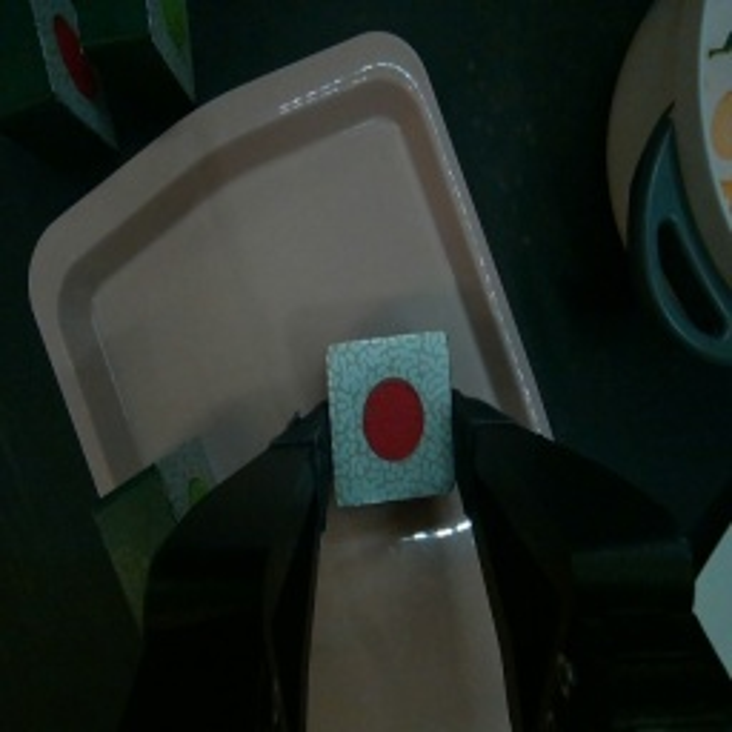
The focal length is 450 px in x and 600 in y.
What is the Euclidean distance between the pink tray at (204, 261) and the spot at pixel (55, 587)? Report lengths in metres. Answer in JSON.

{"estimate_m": 0.097}

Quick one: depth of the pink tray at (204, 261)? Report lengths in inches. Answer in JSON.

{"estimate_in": 5.9}

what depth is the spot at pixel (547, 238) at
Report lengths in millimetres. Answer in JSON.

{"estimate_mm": 161}

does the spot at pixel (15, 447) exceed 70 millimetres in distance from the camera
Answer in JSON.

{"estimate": true}

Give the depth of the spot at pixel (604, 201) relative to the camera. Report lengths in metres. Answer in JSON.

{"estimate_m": 0.162}

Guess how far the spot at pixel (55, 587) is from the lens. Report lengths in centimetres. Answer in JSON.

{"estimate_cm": 15.1}

